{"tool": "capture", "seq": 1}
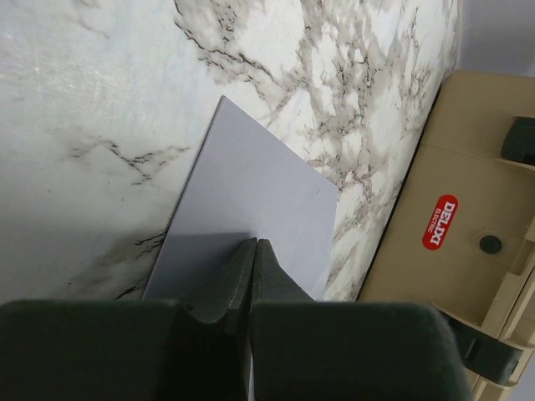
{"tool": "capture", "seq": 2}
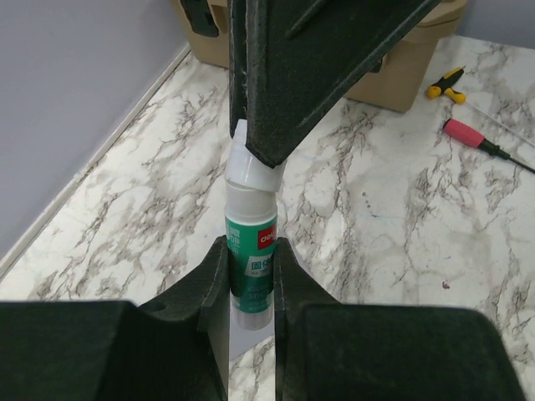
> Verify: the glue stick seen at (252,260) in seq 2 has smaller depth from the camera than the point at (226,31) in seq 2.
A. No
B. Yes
B
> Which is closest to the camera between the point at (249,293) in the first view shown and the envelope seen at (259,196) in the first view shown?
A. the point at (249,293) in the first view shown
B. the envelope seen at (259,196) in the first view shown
A
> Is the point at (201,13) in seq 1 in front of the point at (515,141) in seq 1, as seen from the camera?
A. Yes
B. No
A
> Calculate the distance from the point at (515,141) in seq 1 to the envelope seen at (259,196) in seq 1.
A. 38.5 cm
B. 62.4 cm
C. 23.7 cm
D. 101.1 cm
A
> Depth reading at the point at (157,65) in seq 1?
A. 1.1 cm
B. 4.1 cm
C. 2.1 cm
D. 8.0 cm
D
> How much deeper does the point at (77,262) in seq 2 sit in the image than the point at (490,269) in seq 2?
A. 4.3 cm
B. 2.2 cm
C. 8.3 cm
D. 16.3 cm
C
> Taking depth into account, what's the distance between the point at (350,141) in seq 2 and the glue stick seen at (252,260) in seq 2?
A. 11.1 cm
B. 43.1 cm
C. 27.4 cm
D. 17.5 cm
B
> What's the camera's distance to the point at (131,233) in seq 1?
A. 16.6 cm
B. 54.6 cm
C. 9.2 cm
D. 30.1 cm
C
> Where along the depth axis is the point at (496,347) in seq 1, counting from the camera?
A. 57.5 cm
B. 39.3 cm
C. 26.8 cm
B
